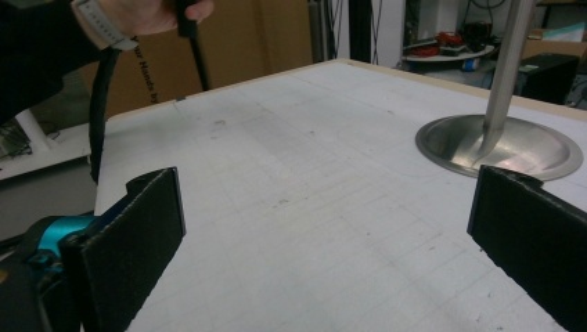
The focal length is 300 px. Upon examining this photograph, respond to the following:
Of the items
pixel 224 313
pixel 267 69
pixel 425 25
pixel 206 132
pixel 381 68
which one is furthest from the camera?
pixel 425 25

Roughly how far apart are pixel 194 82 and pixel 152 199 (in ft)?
5.510

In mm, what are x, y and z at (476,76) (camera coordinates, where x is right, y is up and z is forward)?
(1488, 719, 2419)

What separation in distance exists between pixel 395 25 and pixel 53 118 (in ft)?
8.772

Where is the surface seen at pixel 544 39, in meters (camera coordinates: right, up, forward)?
(1.830, 0.918, 2.173)

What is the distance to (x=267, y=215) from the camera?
25.9 cm

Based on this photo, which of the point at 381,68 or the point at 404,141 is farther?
the point at 381,68

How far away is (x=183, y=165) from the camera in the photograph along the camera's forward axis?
362 millimetres

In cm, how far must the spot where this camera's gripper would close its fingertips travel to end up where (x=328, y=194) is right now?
16.5

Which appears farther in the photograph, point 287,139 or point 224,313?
point 287,139

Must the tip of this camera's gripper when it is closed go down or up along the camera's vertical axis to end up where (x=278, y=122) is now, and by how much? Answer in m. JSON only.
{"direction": "up", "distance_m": 0.069}

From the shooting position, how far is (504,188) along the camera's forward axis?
0.080m

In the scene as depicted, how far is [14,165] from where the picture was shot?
1982 mm

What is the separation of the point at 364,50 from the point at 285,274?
132.9cm

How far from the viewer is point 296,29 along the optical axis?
1648 millimetres

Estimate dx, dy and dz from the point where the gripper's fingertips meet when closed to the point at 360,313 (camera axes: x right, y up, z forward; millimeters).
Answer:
(30, -78, 59)

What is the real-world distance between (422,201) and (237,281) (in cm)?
16.0

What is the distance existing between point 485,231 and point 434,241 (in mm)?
134

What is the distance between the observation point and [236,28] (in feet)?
5.001

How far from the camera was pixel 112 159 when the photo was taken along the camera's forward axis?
401mm

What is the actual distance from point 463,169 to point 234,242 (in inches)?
8.44

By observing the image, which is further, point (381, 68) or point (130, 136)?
point (381, 68)

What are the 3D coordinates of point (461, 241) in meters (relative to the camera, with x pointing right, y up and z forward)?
(0.117, -0.053, 0.208)

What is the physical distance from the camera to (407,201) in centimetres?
25.1

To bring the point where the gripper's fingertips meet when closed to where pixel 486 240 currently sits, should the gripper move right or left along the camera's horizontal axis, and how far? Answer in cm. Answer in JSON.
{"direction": "right", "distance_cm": 4.8}

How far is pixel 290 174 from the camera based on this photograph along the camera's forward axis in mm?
312

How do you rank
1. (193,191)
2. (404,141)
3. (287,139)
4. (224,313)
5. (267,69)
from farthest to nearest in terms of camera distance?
1. (267,69)
2. (287,139)
3. (404,141)
4. (193,191)
5. (224,313)
